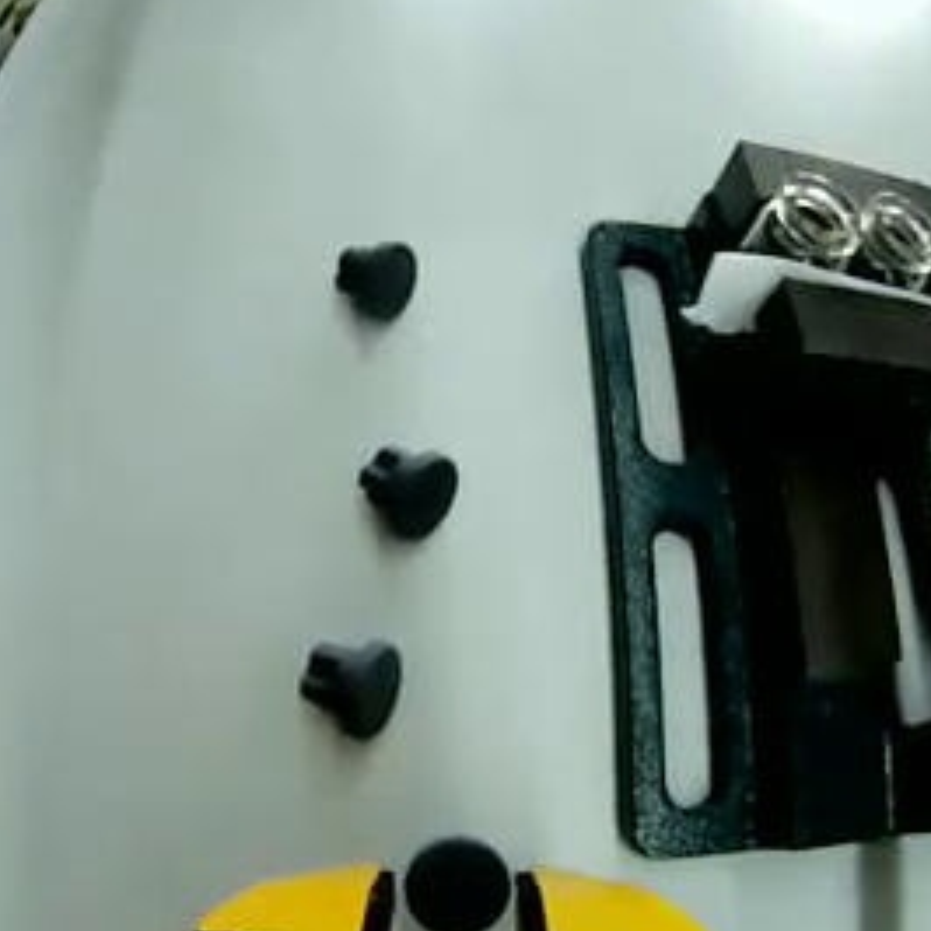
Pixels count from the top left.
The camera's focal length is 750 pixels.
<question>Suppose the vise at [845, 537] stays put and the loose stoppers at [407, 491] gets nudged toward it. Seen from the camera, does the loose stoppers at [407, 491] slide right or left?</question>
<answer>right</answer>
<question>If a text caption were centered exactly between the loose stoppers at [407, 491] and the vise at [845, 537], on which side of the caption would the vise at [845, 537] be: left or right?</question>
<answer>right</answer>
